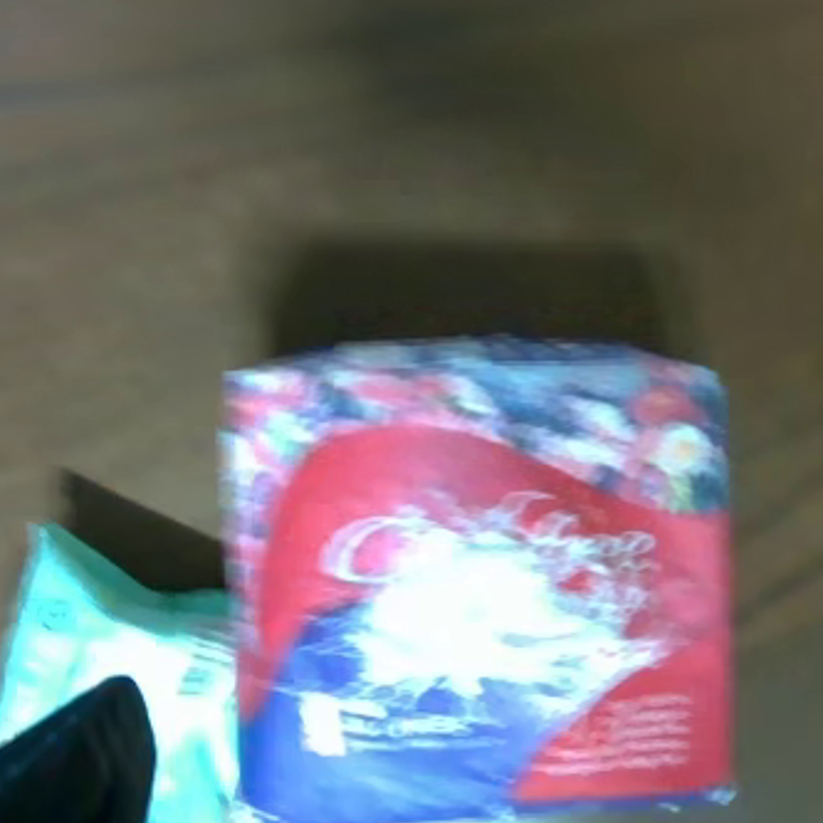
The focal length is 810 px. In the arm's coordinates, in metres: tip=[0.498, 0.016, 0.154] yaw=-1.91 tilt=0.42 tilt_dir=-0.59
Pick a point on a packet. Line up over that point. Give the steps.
Packet: pixel (478, 483)
Spot straight below the gripper: (446, 590)
Offset right in the image ≈ 0.006 m
Offset up in the image ≈ 0.022 m
Image right, in the arm's axes = (cos(yaw), sin(yaw)) = (cos(-1.91), sin(-1.91)) = (-0.333, -0.943)
Image up, in the arm's axes = (-sin(yaw), cos(yaw)) = (0.943, -0.333)
Move = offset right * image right + offset up * image up = 0.006 * (-0.333, -0.943) + 0.022 * (0.943, -0.333) = (0.019, -0.013) m
New position = tip + move = (0.498, 0.016) + (0.019, -0.013) = (0.517, 0.003) m
Length of the move = sqrt(0.019^2 + (-0.013)^2) = 0.023 m
Already lined up (within 0.02 m)? 0.023 >= 0.02, so no
